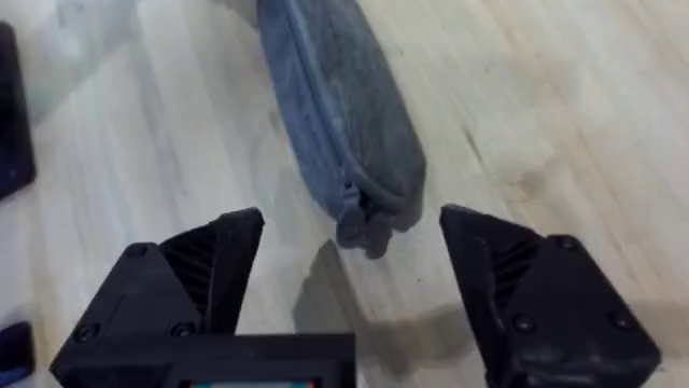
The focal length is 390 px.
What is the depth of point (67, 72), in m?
0.41
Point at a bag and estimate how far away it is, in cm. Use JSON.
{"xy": [348, 123], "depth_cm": 22.3}
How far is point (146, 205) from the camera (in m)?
0.35
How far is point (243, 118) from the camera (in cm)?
34.0
